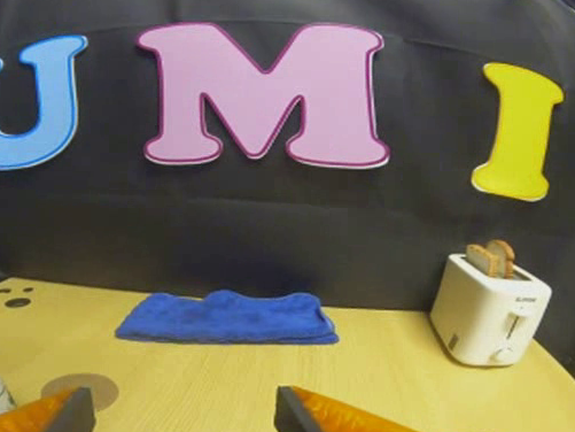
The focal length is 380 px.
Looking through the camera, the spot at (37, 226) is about 22.8 inches away.
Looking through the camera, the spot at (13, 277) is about 25.8 inches away.
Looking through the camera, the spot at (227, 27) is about 20.1 inches away.
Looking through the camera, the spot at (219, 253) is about 24.3 inches away.
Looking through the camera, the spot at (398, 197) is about 23.2 inches away.
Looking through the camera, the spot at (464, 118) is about 21.5 inches away.
